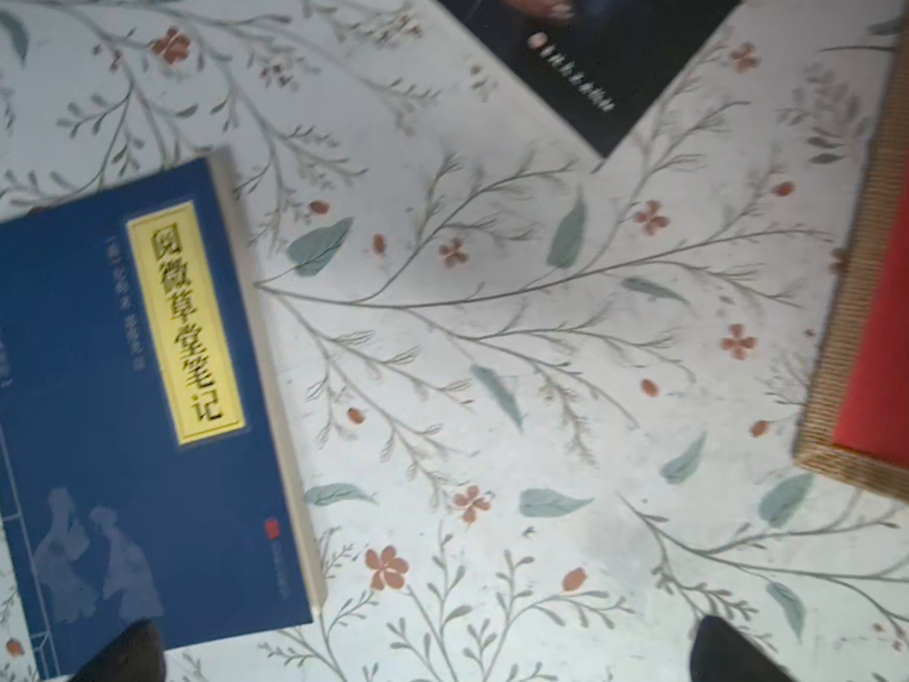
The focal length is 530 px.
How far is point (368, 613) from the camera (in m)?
0.235
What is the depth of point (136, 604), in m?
0.227
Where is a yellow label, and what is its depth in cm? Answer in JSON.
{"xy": [193, 354], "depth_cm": 22.4}
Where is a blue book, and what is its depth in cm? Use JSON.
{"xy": [103, 298], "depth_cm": 22.8}
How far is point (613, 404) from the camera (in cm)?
23.2
